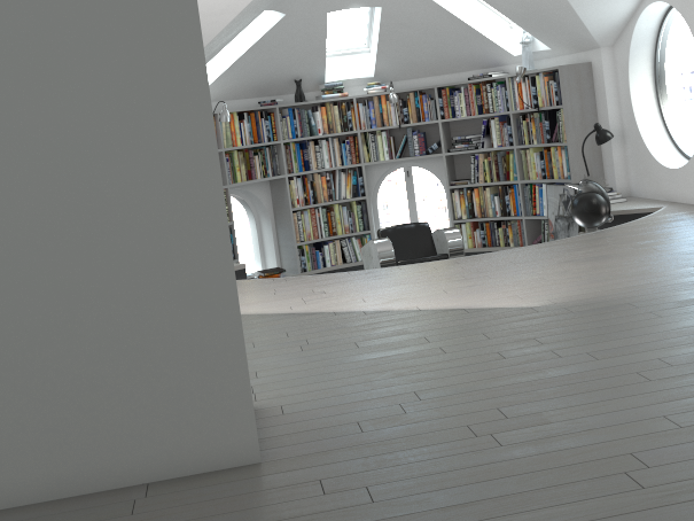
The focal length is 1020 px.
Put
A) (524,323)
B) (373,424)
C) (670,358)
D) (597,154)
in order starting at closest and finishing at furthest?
(373,424) → (670,358) → (524,323) → (597,154)

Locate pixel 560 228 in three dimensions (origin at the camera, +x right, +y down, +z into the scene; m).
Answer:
(2.17, -0.32, 10.26)

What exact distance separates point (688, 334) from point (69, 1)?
2.79 metres

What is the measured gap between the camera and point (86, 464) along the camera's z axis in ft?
10.9

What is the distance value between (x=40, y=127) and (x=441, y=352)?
2.10 metres

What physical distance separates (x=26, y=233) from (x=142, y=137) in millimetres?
466

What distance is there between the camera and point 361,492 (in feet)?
9.84

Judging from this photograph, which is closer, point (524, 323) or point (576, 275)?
point (524, 323)

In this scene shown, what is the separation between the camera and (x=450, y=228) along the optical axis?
31.2ft

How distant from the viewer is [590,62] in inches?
392

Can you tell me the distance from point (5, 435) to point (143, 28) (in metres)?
1.35

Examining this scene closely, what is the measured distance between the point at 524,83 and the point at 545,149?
743 mm

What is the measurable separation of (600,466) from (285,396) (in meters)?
1.59

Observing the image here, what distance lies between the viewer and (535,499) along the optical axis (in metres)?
2.77

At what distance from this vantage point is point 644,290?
527cm

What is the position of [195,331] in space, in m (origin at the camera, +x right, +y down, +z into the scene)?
(-0.49, 0.22, 3.32)

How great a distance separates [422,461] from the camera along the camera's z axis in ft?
10.4

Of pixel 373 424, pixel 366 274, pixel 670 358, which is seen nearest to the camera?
pixel 373 424

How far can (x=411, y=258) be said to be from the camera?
384 inches

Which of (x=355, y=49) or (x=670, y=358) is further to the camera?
(x=355, y=49)

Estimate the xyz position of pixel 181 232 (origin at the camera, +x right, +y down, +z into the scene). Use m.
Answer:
(-0.53, -0.09, 3.28)

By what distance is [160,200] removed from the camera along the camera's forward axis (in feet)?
10.7

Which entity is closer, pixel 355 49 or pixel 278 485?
pixel 278 485
